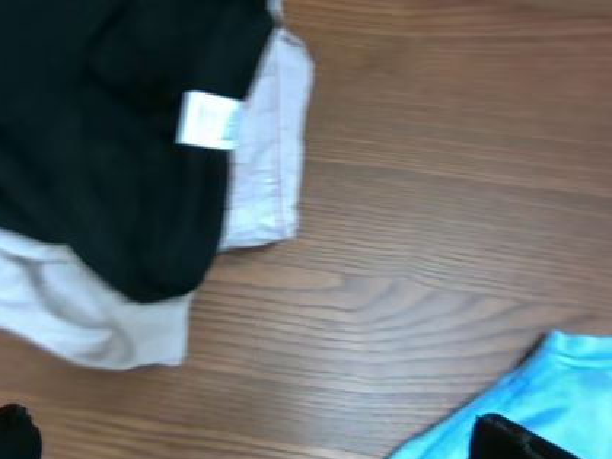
How much left-right adjustment before the fingers are lined up with the white label located at 212,111? (Unit: mm) A rough figure will do.

left by 20

from the fingertips, is the black garment located at 50,159 under 400 millimeters away
Write 1 for yes and 0 for no.

1

Range to the white label located at 212,111? (Unit: mm) A rough figure will do.

241

Based on the hand-eye camera, up or down to aim at the white label located at 212,111?

up

